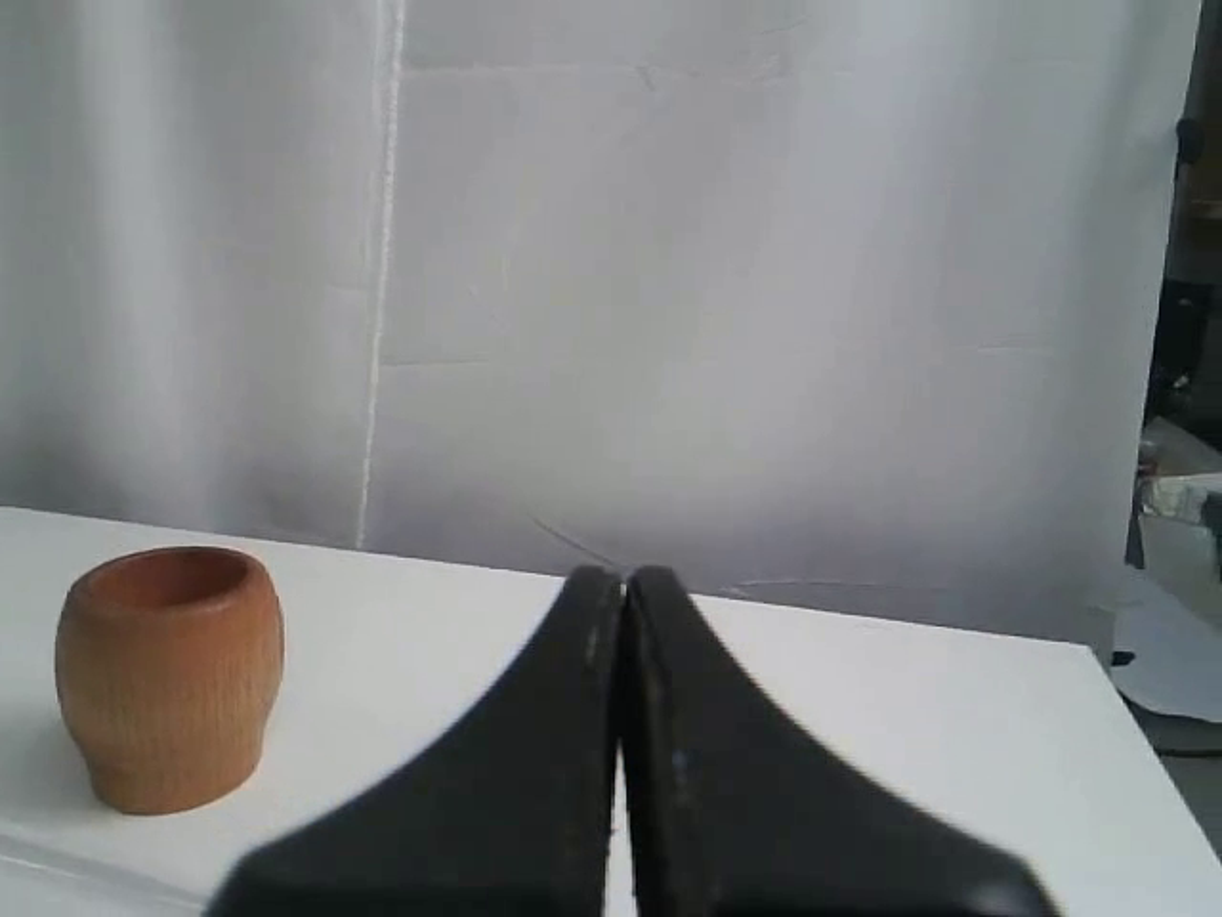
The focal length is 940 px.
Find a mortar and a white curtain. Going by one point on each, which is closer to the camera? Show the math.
Mortar: pixel (168, 673), depth ≈ 44.4 cm
White curtain: pixel (764, 287), depth ≈ 78.7 cm
Depths: 44.4 < 78.7
Closer to the camera: mortar
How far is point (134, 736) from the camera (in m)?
0.448
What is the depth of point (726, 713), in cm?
8.1
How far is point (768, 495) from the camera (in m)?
0.827
